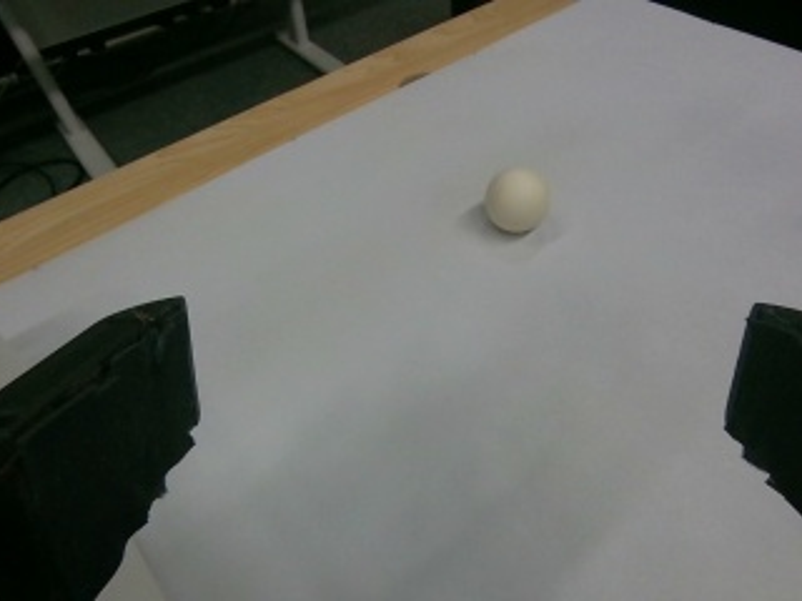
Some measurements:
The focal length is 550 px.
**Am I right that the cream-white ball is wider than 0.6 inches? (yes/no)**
Yes

